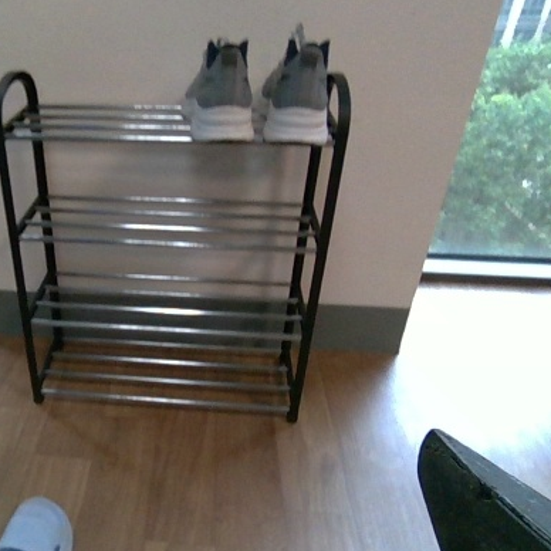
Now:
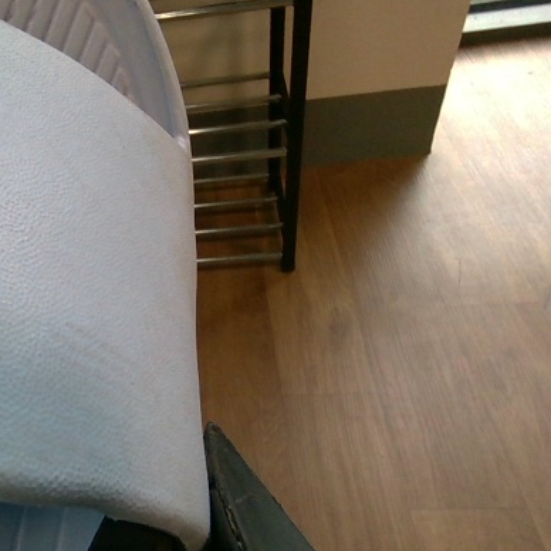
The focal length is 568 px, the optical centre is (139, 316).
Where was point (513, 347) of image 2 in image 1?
hidden
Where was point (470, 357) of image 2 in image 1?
hidden
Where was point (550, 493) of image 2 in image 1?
out of view
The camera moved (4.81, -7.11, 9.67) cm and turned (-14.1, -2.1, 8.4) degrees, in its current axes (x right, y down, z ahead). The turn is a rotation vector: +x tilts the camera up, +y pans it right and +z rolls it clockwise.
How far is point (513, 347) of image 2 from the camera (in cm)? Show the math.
In image 1: hidden, so can't triangulate
Estimated depth: about 63.2 cm
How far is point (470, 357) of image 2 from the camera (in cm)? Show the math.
In image 1: hidden, so can't triangulate
Estimated depth: about 63.2 cm
